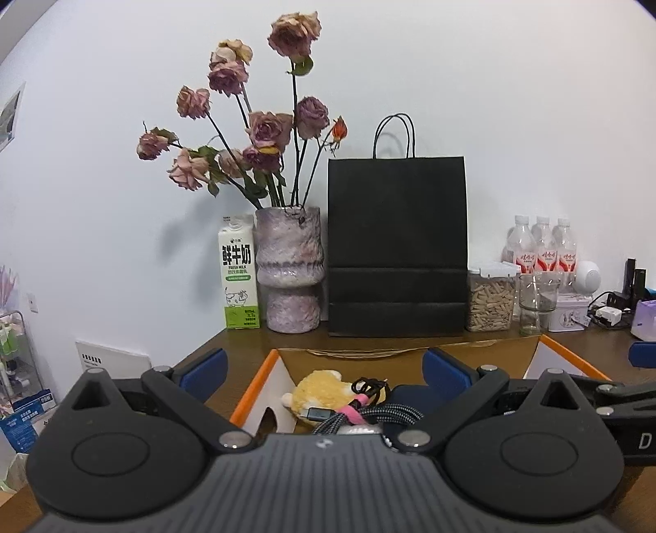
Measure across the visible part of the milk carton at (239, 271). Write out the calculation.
True span: about 7.3 cm
Endpoints: (220, 273), (255, 270)
Span in the image = sqrt((255 - 220)^2 + (273 - 270)^2) = 35 px
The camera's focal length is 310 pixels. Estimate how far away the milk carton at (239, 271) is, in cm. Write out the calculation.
Distance = focal length * true span / span in the image = 310 * 7.3 / 35 = 64.7 cm
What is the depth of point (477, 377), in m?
0.10
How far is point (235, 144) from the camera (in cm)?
65.9
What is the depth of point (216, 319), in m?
0.74
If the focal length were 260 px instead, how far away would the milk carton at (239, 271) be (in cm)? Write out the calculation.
Distance = focal length * true span / span in the image = 260 * 7.3 / 35 = 54.2 cm
